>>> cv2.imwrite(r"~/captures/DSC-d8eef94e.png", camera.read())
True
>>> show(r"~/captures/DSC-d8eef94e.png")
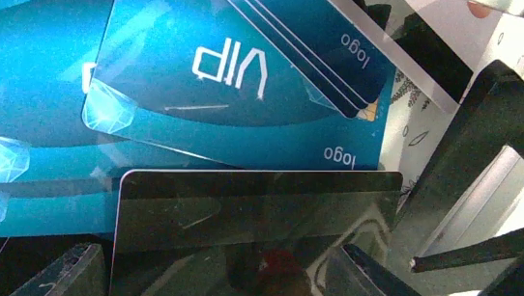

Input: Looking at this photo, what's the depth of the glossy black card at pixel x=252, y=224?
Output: 4.3 inches
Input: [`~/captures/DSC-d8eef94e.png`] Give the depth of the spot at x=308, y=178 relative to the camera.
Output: 4.6 inches
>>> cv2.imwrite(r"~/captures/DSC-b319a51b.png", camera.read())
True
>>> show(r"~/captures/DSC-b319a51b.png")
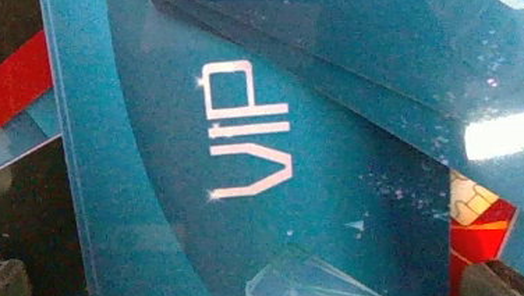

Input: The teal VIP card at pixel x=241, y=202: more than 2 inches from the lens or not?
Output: Yes
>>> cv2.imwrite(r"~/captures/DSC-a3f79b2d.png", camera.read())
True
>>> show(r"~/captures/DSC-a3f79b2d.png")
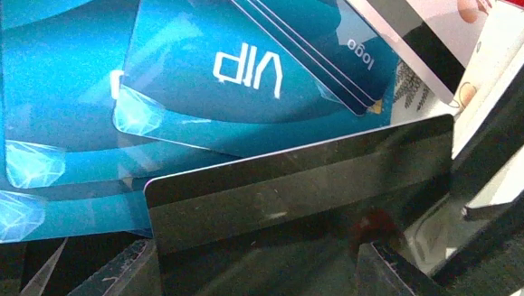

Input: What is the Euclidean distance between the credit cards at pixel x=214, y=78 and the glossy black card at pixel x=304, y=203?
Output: 1.6 inches
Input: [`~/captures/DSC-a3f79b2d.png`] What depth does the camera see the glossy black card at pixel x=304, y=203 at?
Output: 4.1 inches
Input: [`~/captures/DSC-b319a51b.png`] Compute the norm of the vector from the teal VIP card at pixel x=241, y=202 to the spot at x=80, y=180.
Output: 0.9 inches
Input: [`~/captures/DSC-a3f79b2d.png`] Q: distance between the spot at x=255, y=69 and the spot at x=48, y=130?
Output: 2.1 inches
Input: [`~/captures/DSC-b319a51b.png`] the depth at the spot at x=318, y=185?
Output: 3.5 inches
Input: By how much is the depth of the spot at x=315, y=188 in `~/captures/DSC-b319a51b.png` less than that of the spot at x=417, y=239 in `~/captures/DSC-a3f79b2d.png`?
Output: 1.3 inches
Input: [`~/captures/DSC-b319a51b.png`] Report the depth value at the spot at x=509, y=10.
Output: 3.1 inches
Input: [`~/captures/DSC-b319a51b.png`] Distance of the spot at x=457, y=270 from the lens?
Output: 3.9 inches
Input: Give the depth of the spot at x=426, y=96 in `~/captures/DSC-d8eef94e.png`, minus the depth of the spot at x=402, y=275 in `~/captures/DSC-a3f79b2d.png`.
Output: 2.5 inches
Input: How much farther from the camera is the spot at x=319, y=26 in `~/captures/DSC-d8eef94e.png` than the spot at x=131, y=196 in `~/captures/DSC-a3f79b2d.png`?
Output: 0.8 inches
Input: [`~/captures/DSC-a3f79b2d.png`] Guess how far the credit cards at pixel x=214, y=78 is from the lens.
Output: 4.0 inches
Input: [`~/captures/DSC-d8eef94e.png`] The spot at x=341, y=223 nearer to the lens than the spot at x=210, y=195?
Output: No
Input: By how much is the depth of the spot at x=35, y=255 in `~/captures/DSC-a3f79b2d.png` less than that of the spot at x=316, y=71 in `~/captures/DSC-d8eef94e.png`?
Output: 1.1 inches
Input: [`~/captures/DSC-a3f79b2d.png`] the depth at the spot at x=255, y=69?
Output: 4.2 inches
